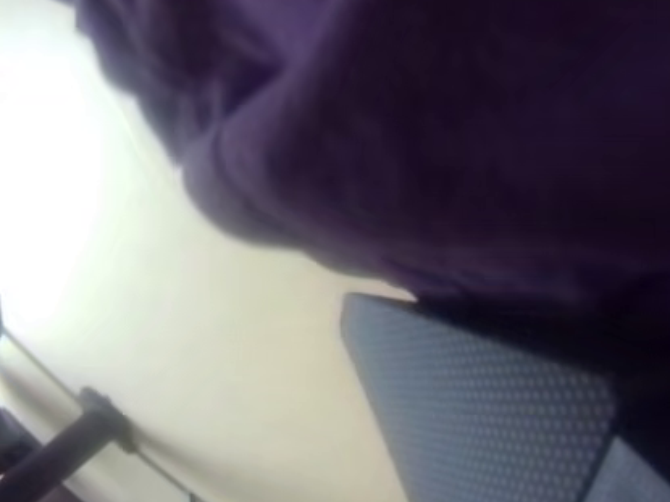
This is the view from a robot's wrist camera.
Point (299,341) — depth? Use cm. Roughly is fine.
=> 19 cm.
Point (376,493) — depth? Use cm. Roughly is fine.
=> 22 cm.
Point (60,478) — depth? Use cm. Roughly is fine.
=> 31 cm.
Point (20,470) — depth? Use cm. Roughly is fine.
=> 30 cm.
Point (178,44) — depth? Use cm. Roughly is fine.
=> 7 cm.
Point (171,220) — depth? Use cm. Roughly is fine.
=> 19 cm.
